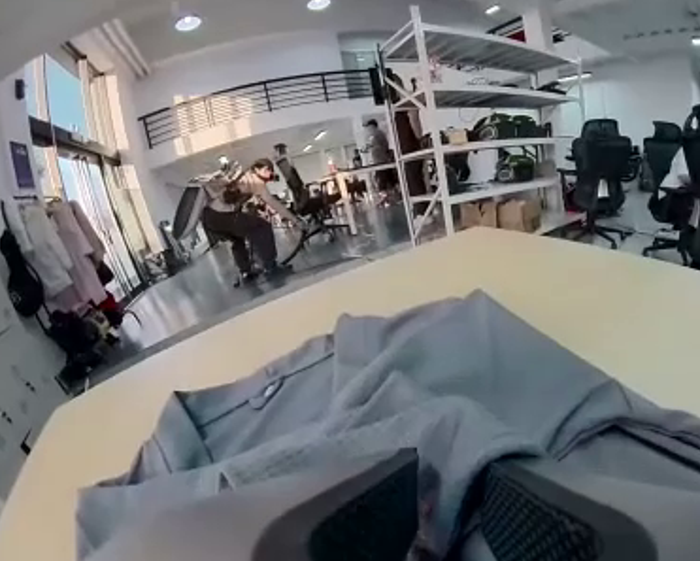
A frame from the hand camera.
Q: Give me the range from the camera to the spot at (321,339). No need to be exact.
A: Looks like 33 centimetres.
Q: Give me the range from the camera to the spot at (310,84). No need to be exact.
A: Looks like 711 centimetres.
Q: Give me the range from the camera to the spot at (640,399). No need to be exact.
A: Looks like 10 centimetres.
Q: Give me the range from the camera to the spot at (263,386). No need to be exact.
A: Looks like 28 centimetres.
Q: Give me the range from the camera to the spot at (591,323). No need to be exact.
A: Looks like 20 centimetres.
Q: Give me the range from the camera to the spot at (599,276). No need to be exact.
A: Looks like 27 centimetres.
